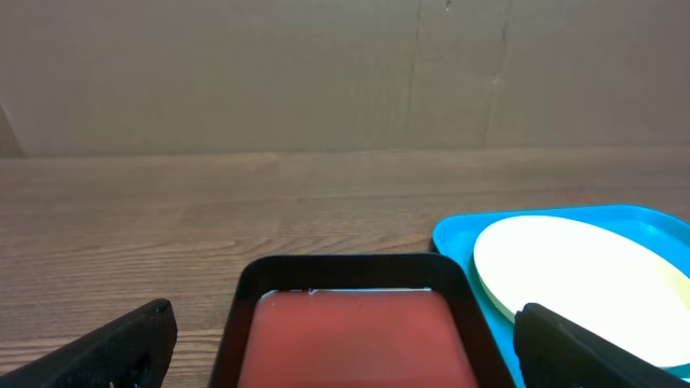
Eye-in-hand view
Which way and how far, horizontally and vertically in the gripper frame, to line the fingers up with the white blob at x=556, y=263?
8.4 in right, then 5.7 in down
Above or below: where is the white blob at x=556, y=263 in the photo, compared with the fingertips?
above
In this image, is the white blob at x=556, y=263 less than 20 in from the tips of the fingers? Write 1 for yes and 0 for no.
1
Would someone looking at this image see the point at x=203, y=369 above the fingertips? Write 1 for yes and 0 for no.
0
